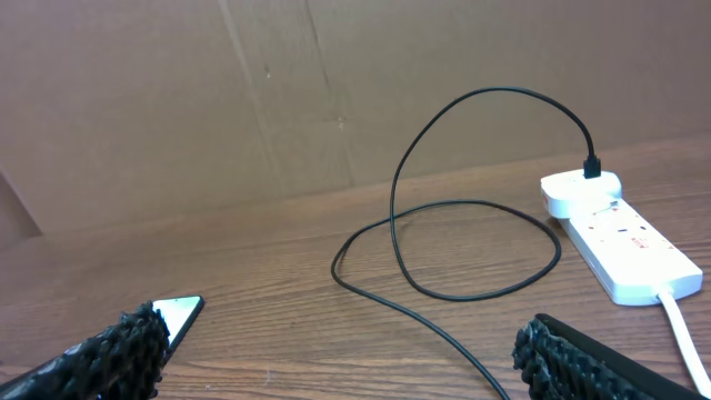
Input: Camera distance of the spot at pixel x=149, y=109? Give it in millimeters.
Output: 677 millimeters
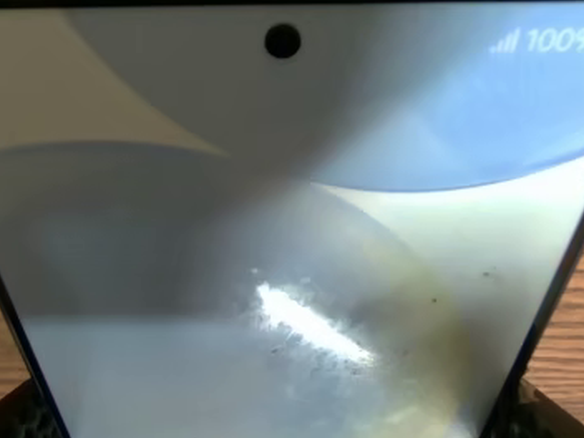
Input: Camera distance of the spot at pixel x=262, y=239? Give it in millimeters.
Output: 64 millimeters
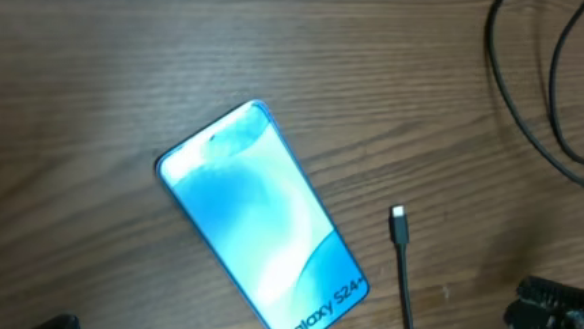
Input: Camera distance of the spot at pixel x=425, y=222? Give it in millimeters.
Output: 332 millimeters
